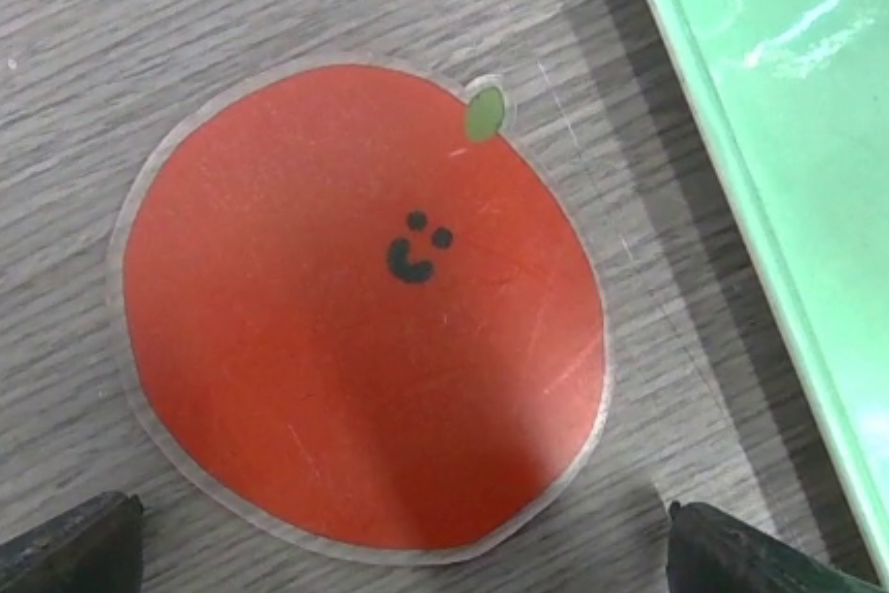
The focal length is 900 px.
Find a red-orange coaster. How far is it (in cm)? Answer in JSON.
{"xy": [360, 298], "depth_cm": 15.3}
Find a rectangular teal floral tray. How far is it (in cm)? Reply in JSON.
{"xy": [877, 27], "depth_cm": 15.3}
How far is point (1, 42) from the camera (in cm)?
14.9
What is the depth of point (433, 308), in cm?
15.4
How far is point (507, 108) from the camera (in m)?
0.15
